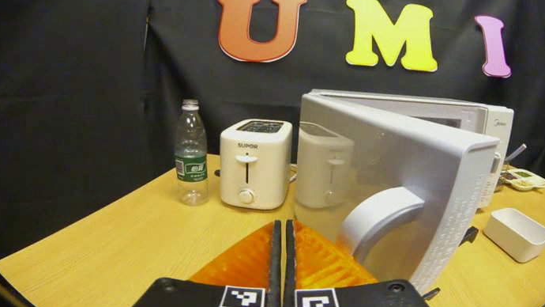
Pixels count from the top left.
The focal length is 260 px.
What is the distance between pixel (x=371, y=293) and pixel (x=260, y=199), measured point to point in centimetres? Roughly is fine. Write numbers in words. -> Thirty-eight centimetres
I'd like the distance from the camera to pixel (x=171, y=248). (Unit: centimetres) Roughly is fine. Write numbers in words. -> Thirty-two centimetres
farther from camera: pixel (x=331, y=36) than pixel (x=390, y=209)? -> Yes
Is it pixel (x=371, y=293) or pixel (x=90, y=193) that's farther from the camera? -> Pixel (x=90, y=193)
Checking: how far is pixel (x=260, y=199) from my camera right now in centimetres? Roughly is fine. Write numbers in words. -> Forty-four centimetres
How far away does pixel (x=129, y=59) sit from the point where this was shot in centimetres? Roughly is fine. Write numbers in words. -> Sixty-five centimetres
